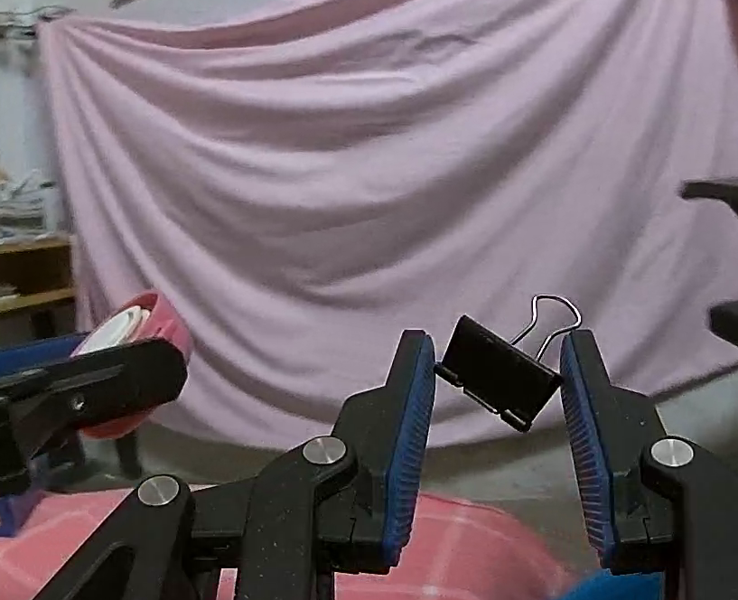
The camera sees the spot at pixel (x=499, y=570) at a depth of thirty-four centimetres.
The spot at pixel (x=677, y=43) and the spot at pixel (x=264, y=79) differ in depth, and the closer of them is the spot at pixel (x=677, y=43).
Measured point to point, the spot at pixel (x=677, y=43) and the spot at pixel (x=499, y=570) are one hundred one centimetres apart.
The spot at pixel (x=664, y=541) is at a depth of six centimetres.
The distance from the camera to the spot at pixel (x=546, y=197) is one hundred two centimetres.
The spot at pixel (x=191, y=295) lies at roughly one hundred twenty-five centimetres from the camera.
